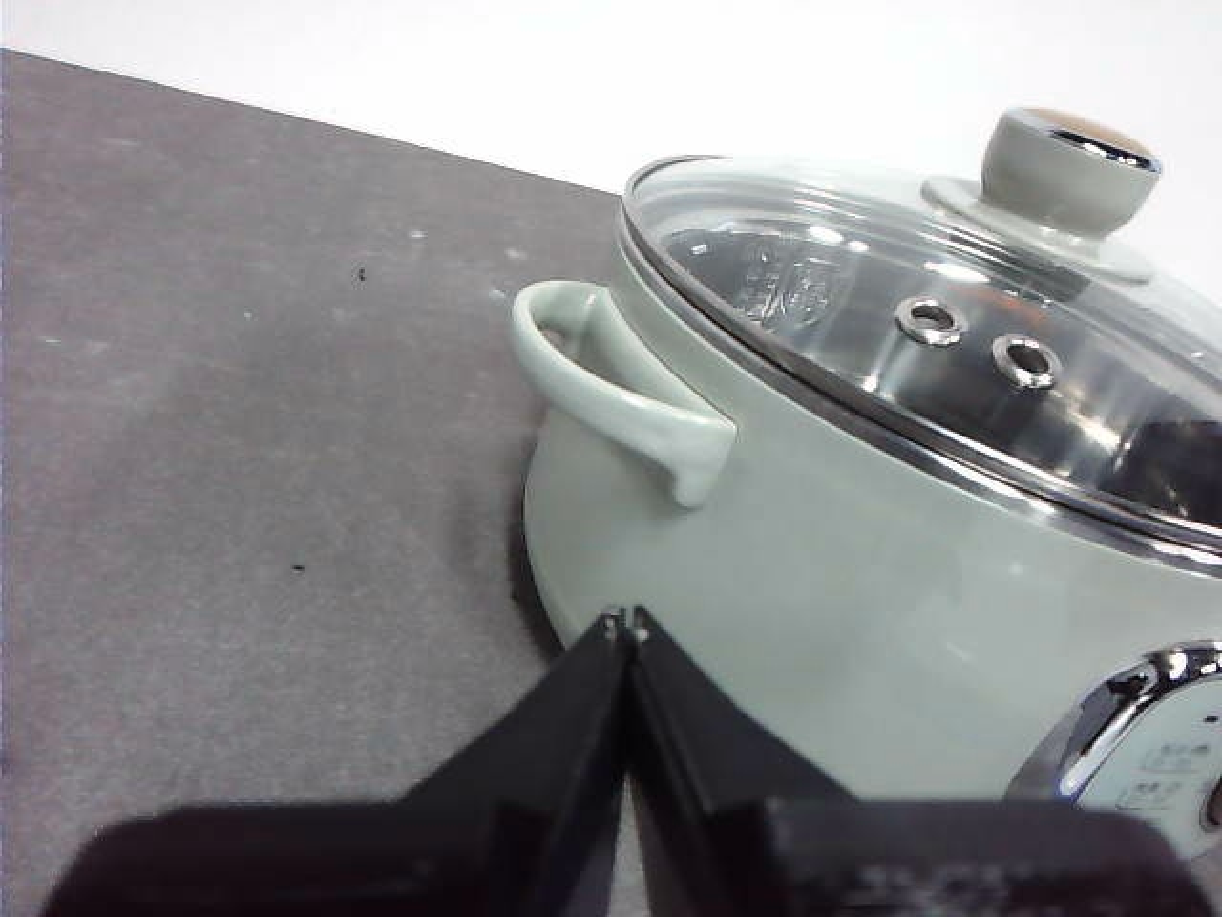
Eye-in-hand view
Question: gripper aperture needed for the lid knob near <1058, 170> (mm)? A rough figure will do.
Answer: 30 mm

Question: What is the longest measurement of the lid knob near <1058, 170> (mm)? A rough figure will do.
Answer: 43 mm

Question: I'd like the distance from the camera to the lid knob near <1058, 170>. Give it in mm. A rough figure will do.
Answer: 234 mm

